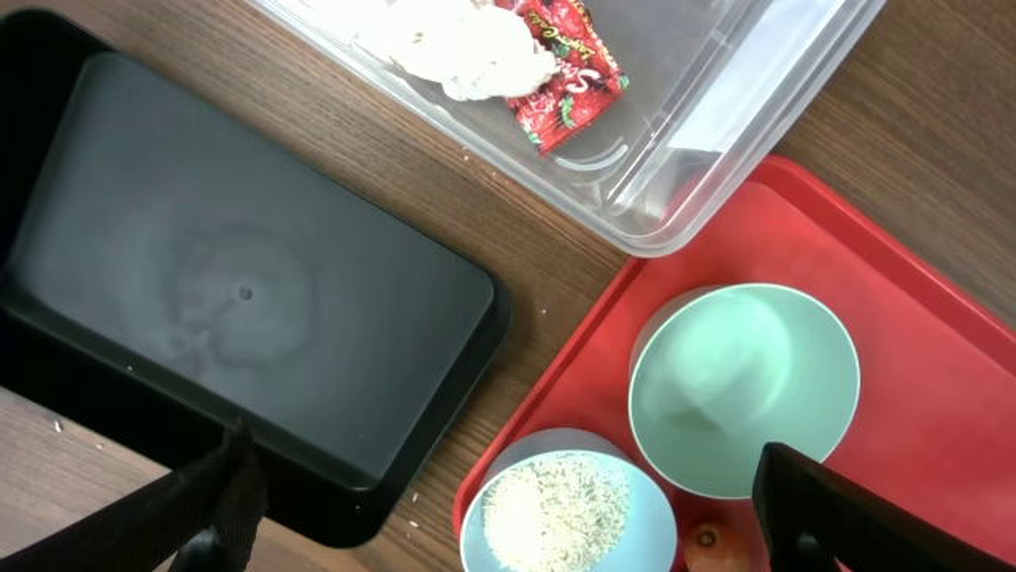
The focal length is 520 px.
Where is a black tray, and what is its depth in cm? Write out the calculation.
Pixel: (224, 296)
Edges: (104, 434), (272, 145)
Size in the image = sqrt((272 - 104)^2 + (434 - 145)^2) = 334 px
Physical size: about 18.2 cm
Depth = focal length * physical size / size in the image = 520 * 18.2 / 334 = 28.3 cm
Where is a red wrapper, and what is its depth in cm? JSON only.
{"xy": [577, 96], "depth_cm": 25.3}
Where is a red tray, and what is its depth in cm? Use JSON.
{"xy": [926, 452], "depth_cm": 32.6}
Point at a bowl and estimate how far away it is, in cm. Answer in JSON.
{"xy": [746, 371], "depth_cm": 30.9}
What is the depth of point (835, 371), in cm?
27.4
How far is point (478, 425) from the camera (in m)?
0.32
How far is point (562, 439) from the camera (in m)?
0.30
